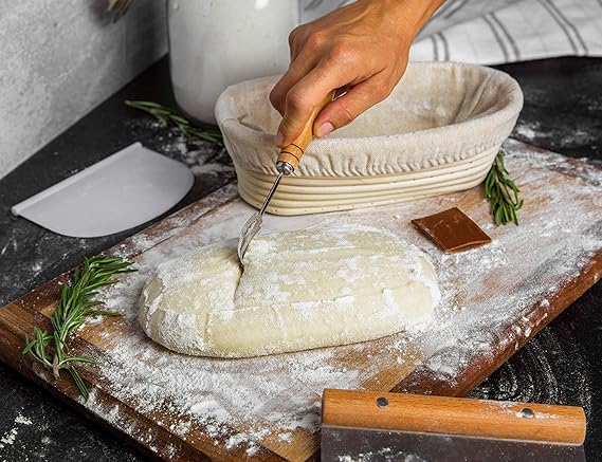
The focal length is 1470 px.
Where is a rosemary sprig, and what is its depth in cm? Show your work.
Location: (75, 316)
Opposite edges: (47, 368), (106, 257)
Size in pixels = √((106 - 47)² + (368 - 257)²) = 126 px
True size ≈ 8.5 cm
Distance = focal length · true size / size in pixels = 1470 · 8.5 / 126 = 99.2 cm
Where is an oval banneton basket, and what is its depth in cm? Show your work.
Location: (379, 141)
Opposite edges: (235, 164), (516, 117)
Size in pixels = √((516 - 235)² + (164 - 117)²) = 285 px
True size ≈ 21.4 cm
Distance = focal length · true size / size in pixels = 1470 · 21.4 / 285 = 110.4 cm
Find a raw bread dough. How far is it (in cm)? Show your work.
Location: (289, 293)
Opposite edges: (141, 310), (435, 276)
Size in pixels = √((435 - 141)² + (310 - 276)²) = 296 px
True size ≈ 19.3 cm
Distance = focal length · true size / size in pixels = 1470 · 19.3 / 296 = 95.8 cm
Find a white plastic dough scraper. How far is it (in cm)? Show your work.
Location: (110, 193)
Opposite edges: (13, 213), (190, 172)
Size in pixels = √((190 - 13)² + (213 - 172)²) = 182 px
True size ≈ 14.6 cm
Distance = focal length · true size / size in pixels = 1470 · 14.6 / 182 = 117.9 cm
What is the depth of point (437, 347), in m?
0.965
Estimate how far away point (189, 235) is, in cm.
108.9
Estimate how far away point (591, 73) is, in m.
1.422
